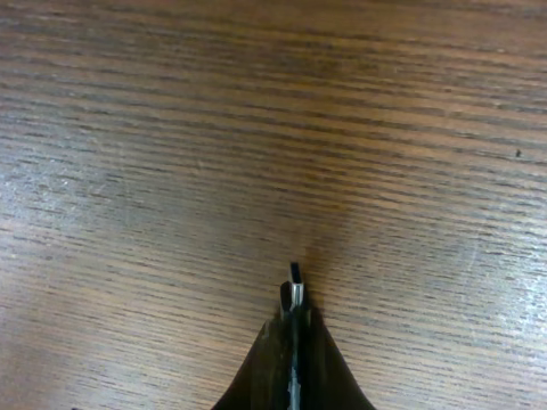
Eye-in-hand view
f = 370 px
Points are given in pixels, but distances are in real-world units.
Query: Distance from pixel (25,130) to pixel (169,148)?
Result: 35 millimetres
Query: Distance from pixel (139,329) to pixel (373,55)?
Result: 97 millimetres
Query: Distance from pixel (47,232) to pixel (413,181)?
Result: 94 millimetres
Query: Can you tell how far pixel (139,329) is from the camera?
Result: 111 millimetres
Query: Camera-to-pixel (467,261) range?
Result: 80 millimetres
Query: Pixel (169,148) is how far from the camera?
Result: 84 millimetres
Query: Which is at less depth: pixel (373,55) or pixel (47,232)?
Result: pixel (373,55)
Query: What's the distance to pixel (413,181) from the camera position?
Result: 75 millimetres
